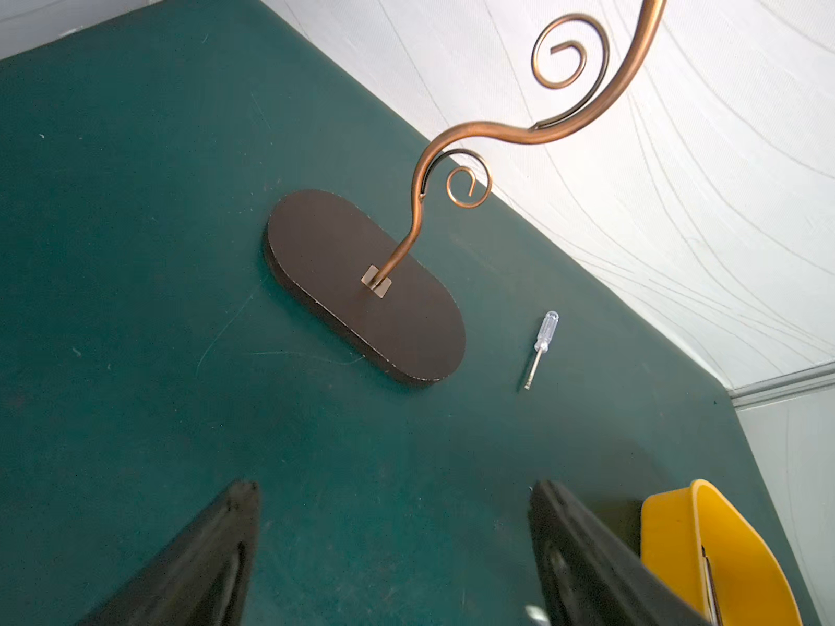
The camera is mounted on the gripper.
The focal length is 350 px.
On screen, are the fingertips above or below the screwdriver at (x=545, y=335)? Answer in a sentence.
In the image, the fingertips are below the screwdriver at (x=545, y=335).
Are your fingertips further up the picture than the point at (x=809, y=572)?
Yes.
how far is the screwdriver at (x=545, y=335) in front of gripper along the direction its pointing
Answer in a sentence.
Looking down the gripper's axis, the fingertips are behind the screwdriver at (x=545, y=335) by 319 millimeters.
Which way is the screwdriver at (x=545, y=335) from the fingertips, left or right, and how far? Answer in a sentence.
The off-center distance of the screwdriver at (x=545, y=335) from the gripper centerline is 190 millimeters to the right.
